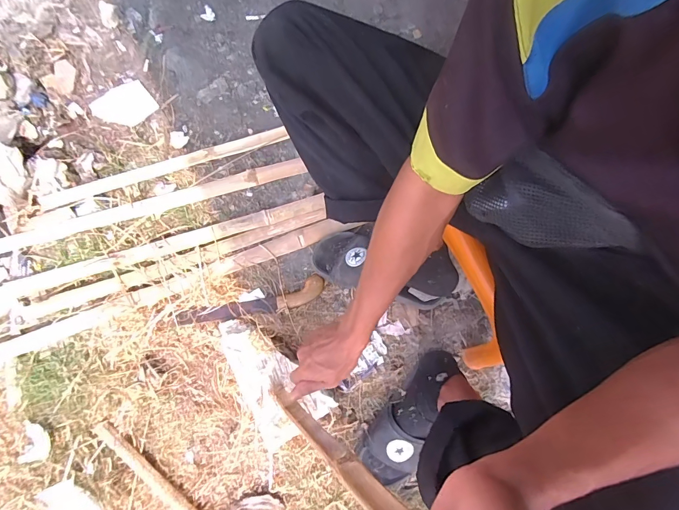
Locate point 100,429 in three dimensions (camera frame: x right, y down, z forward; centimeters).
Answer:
(-42.8, 31.1, 65.3)

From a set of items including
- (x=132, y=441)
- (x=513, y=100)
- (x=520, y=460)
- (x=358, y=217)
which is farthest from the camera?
(x=132, y=441)

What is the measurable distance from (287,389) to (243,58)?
0.68 metres

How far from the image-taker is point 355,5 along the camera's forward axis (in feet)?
2.67

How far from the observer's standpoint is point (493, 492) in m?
0.20

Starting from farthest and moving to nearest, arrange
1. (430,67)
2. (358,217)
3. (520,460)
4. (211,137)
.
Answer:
1. (211,137)
2. (358,217)
3. (430,67)
4. (520,460)

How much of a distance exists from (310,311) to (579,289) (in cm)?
45.1

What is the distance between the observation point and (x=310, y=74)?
427 mm

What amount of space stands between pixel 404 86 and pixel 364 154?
93 mm

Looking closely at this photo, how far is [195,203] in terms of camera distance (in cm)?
72.9

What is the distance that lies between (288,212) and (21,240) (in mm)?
533

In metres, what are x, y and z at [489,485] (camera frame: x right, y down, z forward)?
(0.086, 0.132, 0.209)

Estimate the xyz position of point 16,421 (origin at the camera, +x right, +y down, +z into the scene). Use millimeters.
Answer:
(-599, 308, 678)

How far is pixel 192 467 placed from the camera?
65.4cm

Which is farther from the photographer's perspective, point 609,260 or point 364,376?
point 364,376

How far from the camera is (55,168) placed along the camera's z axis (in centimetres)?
72.2

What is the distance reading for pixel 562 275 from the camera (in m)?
0.38

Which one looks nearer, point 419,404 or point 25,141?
point 419,404

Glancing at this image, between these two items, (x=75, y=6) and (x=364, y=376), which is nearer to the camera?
(x=364, y=376)

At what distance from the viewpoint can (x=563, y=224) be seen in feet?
1.14

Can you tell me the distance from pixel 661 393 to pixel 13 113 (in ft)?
3.60

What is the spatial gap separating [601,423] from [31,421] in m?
0.88

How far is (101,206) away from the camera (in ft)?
2.41
